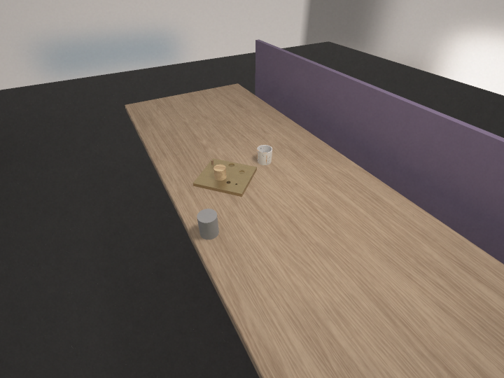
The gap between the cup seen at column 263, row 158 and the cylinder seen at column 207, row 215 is 29.2 cm.
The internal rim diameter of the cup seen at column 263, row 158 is 4.5 cm.
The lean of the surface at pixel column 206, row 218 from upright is 90 degrees.
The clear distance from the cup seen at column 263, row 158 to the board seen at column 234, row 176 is 3.0 cm.
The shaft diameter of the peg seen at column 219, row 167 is 3.5 cm.
